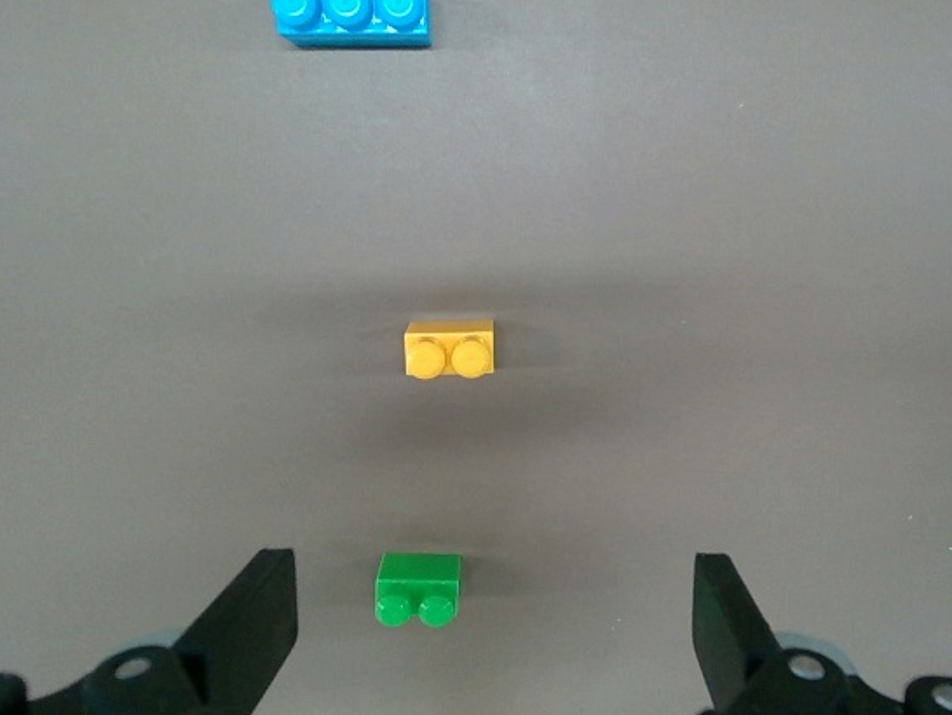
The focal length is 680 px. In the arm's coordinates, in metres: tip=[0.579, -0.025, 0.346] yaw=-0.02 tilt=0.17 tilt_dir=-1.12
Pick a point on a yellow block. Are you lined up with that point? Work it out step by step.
Yellow block: pixel (455, 347)
Going straight down, the gripper lands at: (490, 285)
Gap right in the image ≈ -0.024 m
Gap up in the image ≈ -0.032 m
Image right, in the arm's axes = (cos(yaw), sin(yaw)) = (cos(-0.02), sin(-0.02)) = (1.000, -0.020)
Image up, in the arm's axes = (-sin(yaw), cos(yaw)) = (0.020, 1.000)
Move = gap right × image right + gap up × image up = -0.024 × (1.000, -0.020) + (-0.032) × (0.020, 1.000) = (-0.025, -0.032) m
New position = tip + move = (0.579, -0.025) + (-0.025, -0.032) = (0.554, -0.057) m
Distance to move = √((-0.025)² + (-0.032)²) = 0.041 m
Lined up (within 0.02 m)? 0.041 ≥ 0.02, so no
